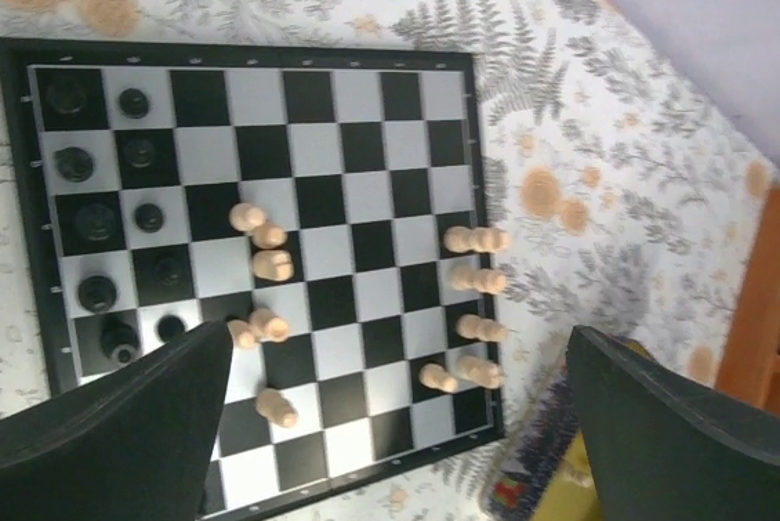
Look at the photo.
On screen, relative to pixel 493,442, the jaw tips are higher.
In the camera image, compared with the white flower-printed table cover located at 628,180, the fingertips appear lower.
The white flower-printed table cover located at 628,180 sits 42.8cm from the gripper's fingertips.
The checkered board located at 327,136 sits 24.2cm from the gripper's fingertips.
